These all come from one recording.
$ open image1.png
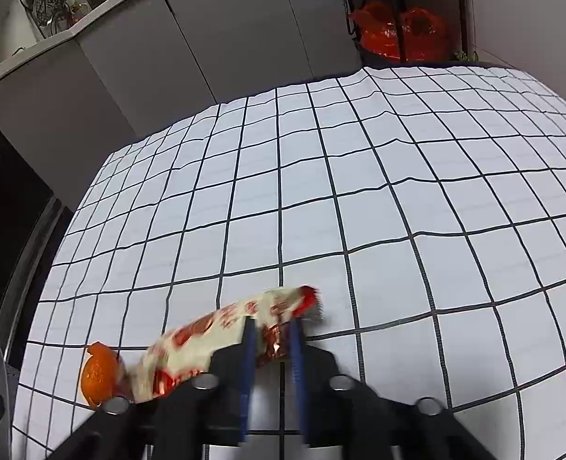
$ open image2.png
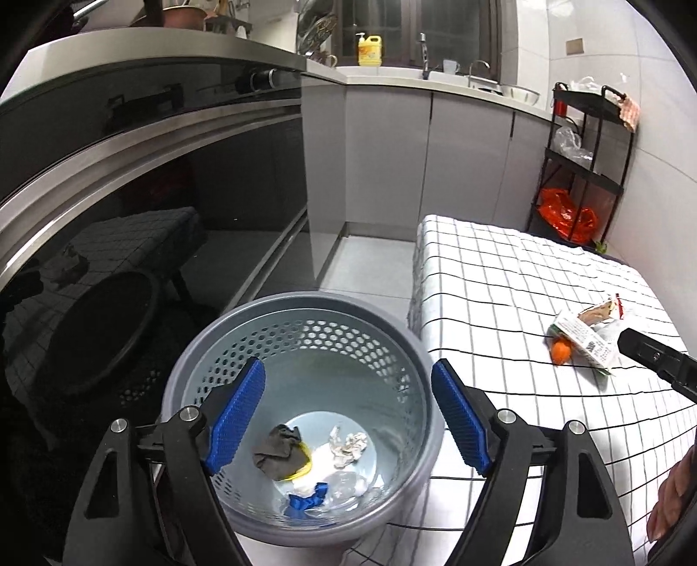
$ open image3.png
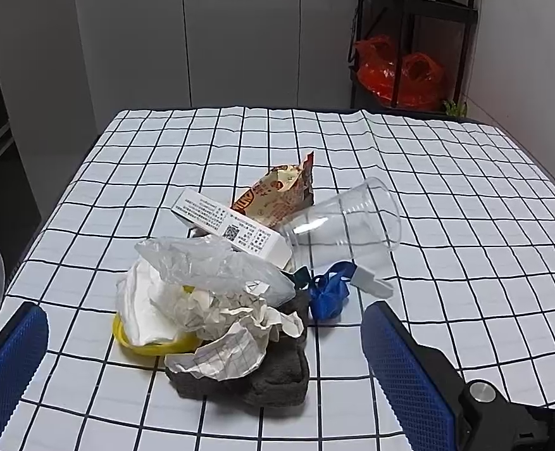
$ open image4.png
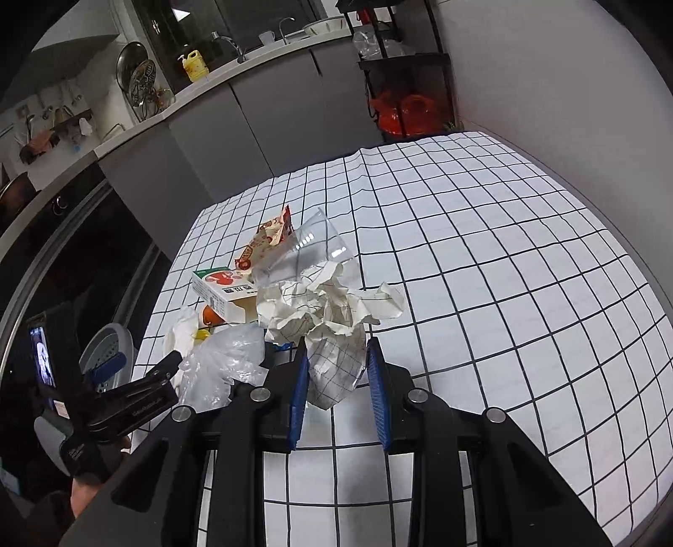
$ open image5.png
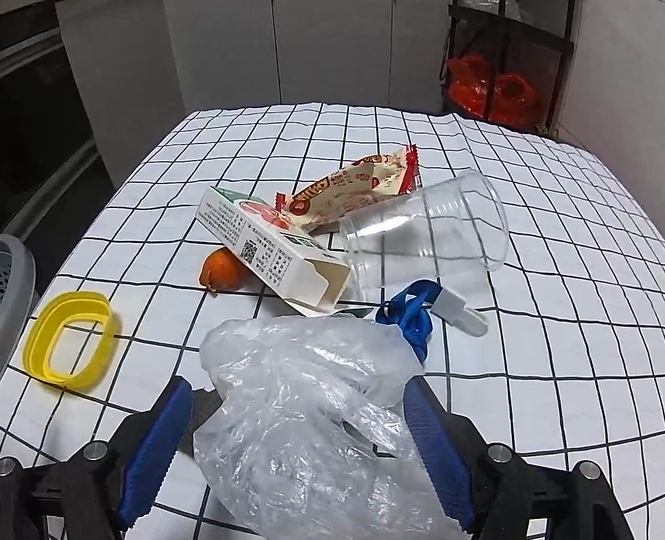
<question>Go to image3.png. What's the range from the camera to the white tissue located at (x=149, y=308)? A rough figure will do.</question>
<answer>26 cm</answer>
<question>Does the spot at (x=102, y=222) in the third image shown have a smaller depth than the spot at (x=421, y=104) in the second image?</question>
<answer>Yes</answer>
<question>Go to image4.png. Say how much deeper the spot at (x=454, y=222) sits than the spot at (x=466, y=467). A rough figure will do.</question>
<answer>16 cm</answer>
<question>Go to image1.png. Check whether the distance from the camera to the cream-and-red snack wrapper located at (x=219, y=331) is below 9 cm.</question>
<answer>No</answer>
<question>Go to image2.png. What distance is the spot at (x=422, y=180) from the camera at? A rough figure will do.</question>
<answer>107 cm</answer>
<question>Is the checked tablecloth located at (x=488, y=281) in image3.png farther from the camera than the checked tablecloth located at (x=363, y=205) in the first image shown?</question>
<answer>Yes</answer>
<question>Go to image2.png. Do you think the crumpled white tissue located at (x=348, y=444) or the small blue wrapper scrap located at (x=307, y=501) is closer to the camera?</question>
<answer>The small blue wrapper scrap</answer>
